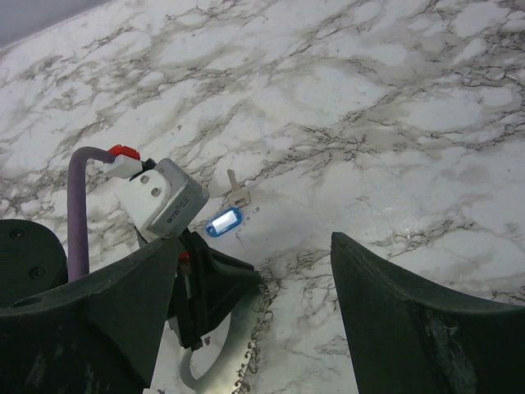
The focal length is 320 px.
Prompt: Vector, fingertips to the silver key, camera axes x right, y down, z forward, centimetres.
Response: (-2.5, -2.2, 24.2)

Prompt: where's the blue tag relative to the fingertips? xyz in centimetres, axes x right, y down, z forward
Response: (-3.8, 0.5, 23.5)

